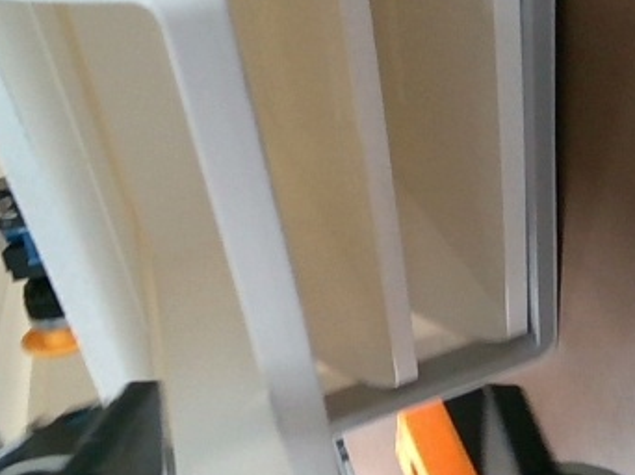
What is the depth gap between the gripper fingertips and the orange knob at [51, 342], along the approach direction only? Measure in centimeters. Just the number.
15.8
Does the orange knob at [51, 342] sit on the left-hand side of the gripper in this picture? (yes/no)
yes
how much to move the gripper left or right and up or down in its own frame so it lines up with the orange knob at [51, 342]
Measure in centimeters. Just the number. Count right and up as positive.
[-13.4, -3.2]
